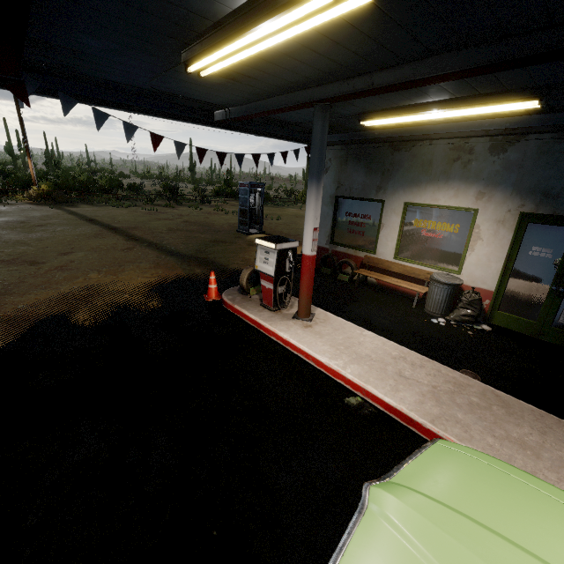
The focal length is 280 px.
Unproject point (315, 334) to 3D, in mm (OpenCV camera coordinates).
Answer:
(640, 989, 5316)

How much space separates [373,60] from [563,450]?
5017 mm

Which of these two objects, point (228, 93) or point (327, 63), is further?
point (228, 93)

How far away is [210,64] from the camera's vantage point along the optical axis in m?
3.48

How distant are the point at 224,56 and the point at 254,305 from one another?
4.43 m

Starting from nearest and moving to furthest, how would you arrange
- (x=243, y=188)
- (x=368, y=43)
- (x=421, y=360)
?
(x=368, y=43)
(x=421, y=360)
(x=243, y=188)

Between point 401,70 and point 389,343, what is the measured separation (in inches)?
162

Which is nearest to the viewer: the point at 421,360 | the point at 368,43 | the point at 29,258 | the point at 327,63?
the point at 368,43

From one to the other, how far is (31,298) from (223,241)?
26.2 ft

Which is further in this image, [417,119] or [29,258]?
[29,258]

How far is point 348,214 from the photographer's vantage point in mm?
8961

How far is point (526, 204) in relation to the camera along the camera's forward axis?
5746 millimetres

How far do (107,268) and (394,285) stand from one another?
28.9ft

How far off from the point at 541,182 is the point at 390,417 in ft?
18.1

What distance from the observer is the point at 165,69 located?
13.3ft

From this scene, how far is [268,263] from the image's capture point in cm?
582

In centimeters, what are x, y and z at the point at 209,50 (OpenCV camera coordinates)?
(-80, -254, 310)

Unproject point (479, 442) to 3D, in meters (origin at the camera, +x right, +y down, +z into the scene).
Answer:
(2.26, 1.83, 3.21)

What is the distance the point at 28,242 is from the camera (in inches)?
424

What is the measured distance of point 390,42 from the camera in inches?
116

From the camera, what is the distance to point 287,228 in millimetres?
18156

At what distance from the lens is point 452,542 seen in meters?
1.64

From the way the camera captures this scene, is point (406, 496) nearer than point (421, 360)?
Yes
